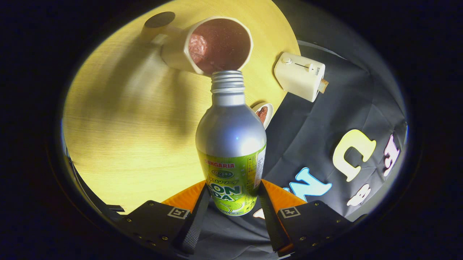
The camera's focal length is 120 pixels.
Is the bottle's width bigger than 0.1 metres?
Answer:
No.
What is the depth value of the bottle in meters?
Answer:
Approx. 0.081 metres.
